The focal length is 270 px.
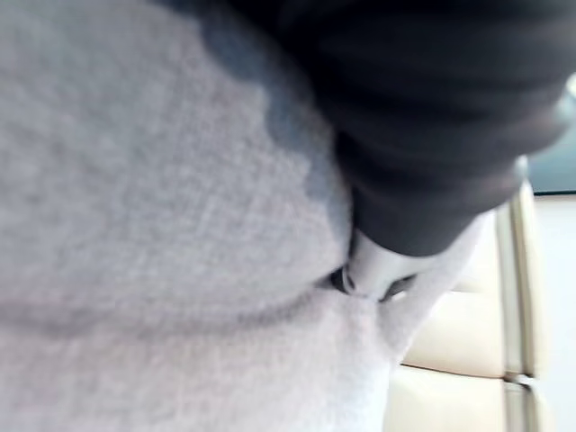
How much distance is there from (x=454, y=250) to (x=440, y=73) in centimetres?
6.0

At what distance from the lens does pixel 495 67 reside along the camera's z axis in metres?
0.044

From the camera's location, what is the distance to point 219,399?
0.075 m

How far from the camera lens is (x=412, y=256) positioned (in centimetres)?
8.4

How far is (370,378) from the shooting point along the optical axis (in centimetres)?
10.5

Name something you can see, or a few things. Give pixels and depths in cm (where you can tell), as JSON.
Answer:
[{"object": "grey cloth", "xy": [162, 225], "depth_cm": 5.9}, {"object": "cream padded sofa", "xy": [468, 342]}]

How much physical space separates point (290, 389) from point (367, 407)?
3.8 cm

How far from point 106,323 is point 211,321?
0.024 metres

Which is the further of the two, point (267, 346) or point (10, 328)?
point (267, 346)

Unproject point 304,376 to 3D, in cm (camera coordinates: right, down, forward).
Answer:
(0.3, 5.1, 9.1)

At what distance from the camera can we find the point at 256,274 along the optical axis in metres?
0.076

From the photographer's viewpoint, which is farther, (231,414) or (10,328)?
(231,414)

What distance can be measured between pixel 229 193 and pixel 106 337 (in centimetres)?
4.3

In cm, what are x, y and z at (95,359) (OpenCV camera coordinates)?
(-4.5, 3.0, 6.1)

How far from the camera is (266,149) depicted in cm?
7.2

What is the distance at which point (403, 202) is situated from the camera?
0.067 meters

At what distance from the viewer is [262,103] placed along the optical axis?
0.061m
